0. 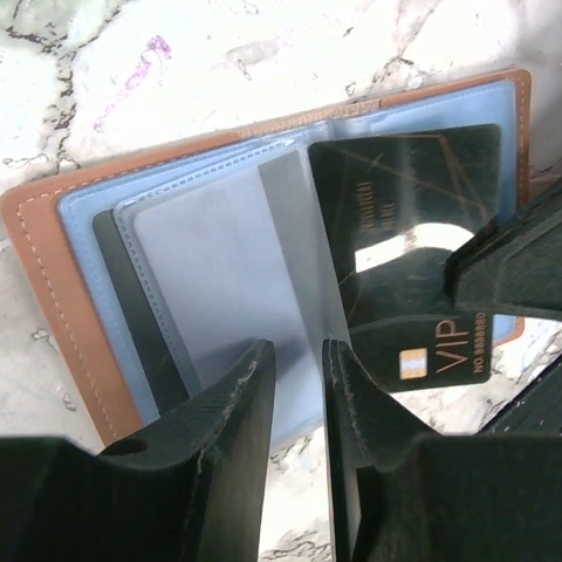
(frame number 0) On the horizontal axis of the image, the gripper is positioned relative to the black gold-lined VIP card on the left.
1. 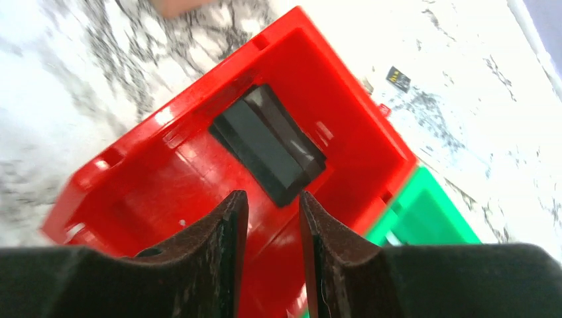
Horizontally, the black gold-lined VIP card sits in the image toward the right.
